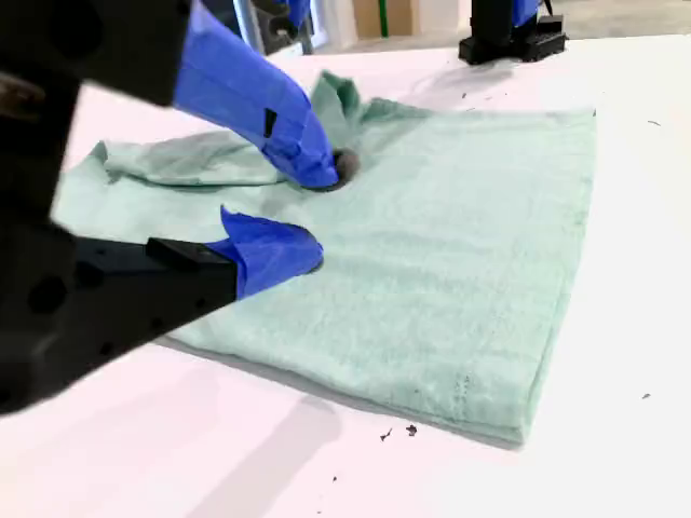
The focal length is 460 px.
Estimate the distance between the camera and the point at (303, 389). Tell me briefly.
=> Roughly 13.5 centimeters.
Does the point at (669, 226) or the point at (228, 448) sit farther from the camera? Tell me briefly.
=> That's the point at (669, 226).
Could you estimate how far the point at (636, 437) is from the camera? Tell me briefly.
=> I'd say 11.5 centimeters.
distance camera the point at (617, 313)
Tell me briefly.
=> It's about 14.9 centimeters away.
